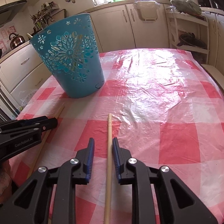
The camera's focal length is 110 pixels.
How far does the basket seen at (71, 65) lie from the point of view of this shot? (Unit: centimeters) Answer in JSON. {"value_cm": 16}
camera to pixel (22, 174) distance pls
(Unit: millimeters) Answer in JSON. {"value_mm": 111}
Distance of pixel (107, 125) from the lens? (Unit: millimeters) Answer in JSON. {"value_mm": 155}
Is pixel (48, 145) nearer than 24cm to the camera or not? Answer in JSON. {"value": true}
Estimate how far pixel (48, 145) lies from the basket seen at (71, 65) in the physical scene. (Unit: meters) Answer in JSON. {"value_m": 0.14}
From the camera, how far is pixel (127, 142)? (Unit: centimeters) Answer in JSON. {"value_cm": 13}
